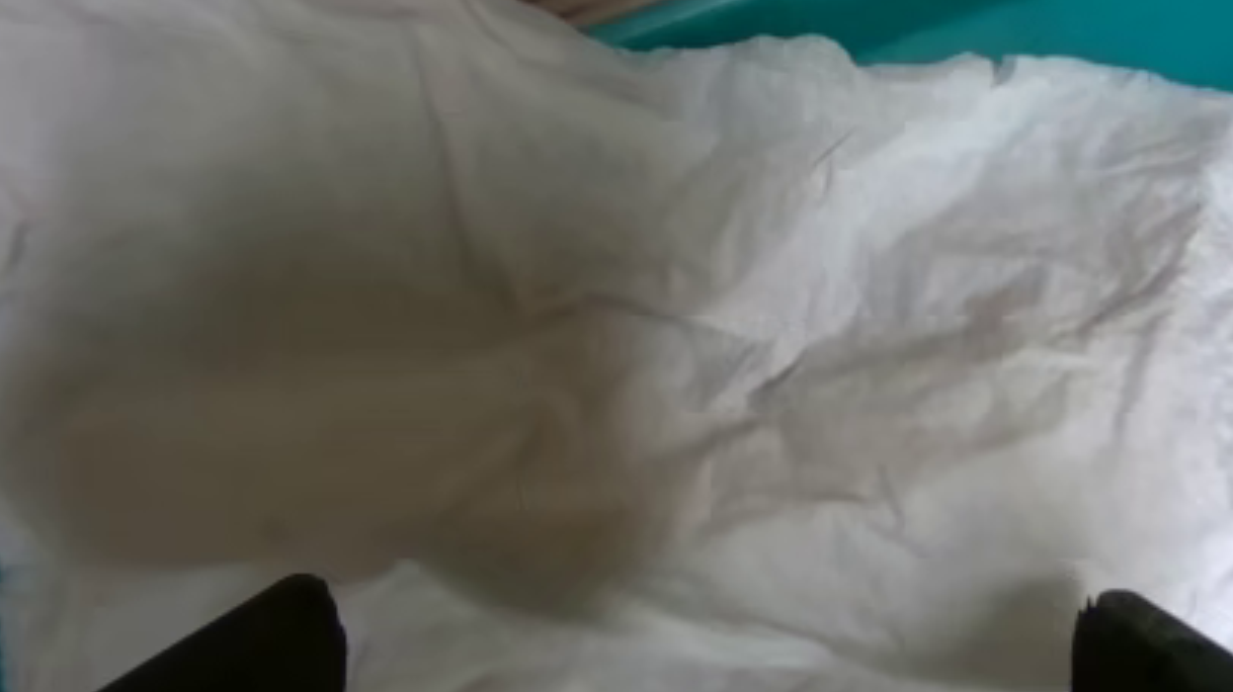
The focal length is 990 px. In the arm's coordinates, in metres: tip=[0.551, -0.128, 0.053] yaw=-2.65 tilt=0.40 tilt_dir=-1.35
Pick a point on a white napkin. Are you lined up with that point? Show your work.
White napkin: at (742, 359)
Spot straight below the gripper: (687, 560)
Gap right in the picture ~ 0.006 m
Gap up in the picture ~ 0.023 m
Picture right, in the arm's axes = (cos(yaw), sin(yaw)) = (cos(-2.65), sin(-2.65)) = (-0.882, -0.472)
Picture up, in the arm's axes = (-sin(yaw), cos(yaw)) = (0.472, -0.882)
Move = gap right * picture right + gap up * picture up = 0.006 * (-0.882, -0.472) + 0.023 * (0.472, -0.882) = (0.006, -0.023) m
New position = tip + move = (0.551, -0.128) + (0.006, -0.023) = (0.557, -0.151) m
Distance to move = sqrt(0.006**2 + (-0.023)**2) = 0.024 m
Lined up (within 0.02 m)? 0.024 >= 0.02, so no
